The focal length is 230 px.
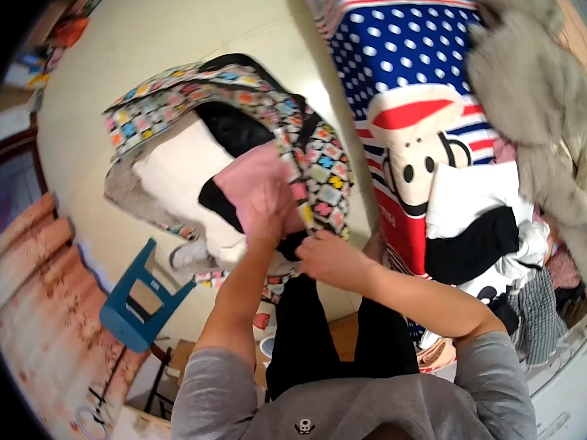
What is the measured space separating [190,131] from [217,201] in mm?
189

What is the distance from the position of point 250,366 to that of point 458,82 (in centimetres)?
64.9

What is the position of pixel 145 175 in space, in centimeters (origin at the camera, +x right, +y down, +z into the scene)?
(-44.1, -12.7, 55.5)

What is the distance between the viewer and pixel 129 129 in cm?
37.8

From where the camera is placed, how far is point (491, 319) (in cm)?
19.3

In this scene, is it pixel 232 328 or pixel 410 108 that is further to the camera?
pixel 410 108

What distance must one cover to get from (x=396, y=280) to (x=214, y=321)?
26.0cm

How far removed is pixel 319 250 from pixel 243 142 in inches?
14.75

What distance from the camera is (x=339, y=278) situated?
0.309 metres

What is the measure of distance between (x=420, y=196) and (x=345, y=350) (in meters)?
0.796

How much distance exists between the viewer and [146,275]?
0.911 metres

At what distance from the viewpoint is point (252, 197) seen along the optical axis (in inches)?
21.17

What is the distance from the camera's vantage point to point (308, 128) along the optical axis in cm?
50.8

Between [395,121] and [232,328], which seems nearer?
[232,328]

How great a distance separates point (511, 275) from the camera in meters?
0.399

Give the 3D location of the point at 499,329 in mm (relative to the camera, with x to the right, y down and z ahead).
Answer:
(265, 148, 176)

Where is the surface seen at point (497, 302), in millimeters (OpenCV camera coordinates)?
(662, 281, 479)

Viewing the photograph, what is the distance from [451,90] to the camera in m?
0.341

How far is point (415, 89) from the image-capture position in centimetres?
34.7

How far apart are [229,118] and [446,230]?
0.612 meters
